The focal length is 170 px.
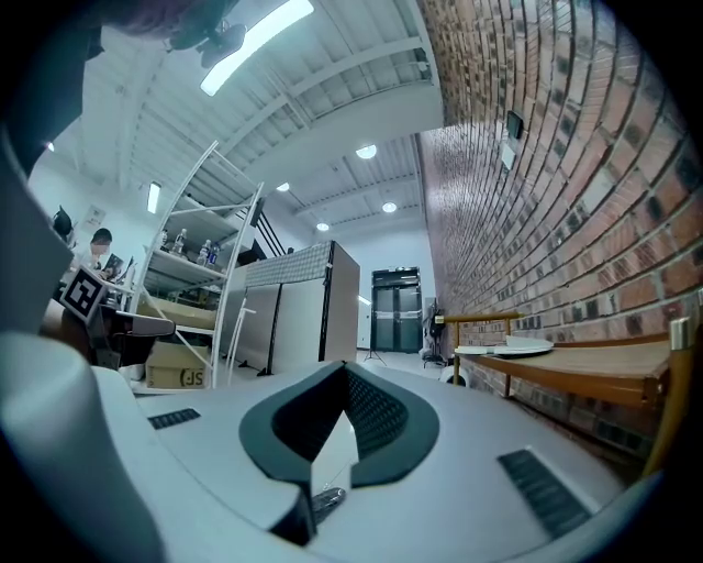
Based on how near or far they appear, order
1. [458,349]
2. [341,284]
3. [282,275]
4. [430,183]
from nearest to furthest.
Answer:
1. [458,349]
2. [341,284]
3. [282,275]
4. [430,183]

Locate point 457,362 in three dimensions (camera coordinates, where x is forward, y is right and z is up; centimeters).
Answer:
(52.3, 42.2, -32.2)

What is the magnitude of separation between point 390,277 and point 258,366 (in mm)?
5123

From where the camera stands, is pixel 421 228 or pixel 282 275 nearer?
pixel 282 275

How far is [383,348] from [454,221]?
4.88 meters

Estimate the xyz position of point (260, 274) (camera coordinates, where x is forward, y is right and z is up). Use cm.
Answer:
(263.0, -146.0, 6.1)

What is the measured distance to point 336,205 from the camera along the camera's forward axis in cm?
651.6

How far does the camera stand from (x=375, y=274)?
6372mm

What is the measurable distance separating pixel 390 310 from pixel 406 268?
1629 millimetres

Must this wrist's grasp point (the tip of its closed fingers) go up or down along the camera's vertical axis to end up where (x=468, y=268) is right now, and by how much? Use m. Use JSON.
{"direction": "up", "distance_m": 0.143}

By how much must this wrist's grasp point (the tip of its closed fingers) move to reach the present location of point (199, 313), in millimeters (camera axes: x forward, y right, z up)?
(772, -979, -188)

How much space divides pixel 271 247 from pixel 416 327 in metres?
5.27

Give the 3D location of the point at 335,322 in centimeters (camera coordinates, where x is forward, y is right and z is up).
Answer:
(189.0, -13.2, -52.3)

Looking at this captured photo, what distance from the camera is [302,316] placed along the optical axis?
191.8 centimetres

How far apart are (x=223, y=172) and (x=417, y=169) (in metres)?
5.27

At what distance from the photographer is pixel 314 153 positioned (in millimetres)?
1581

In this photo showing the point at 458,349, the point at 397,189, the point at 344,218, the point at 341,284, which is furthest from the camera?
the point at 344,218

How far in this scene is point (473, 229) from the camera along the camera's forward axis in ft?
3.71

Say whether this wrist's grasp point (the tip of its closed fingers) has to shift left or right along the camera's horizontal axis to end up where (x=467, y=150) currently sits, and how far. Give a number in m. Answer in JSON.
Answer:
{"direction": "right", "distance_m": 0.859}

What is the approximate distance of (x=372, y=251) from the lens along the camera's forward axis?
665.9cm

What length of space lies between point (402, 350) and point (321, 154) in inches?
224.20

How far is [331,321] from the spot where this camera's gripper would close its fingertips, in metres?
1.77

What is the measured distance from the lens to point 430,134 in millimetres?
1760

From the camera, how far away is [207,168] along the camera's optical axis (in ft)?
3.32

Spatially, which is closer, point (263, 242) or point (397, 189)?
point (263, 242)

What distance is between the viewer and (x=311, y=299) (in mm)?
1918

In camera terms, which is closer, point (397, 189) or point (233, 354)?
point (233, 354)
